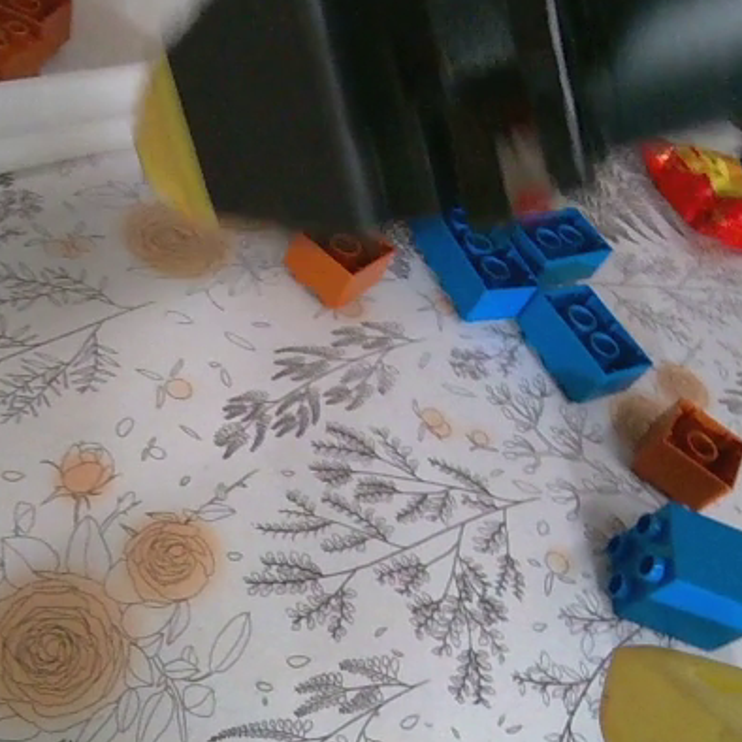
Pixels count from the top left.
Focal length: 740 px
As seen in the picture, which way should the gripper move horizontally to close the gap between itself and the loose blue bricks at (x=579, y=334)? right
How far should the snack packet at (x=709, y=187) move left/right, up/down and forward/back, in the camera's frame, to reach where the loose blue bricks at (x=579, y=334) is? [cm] left: 12cm, then down: 10cm, then back: 11cm
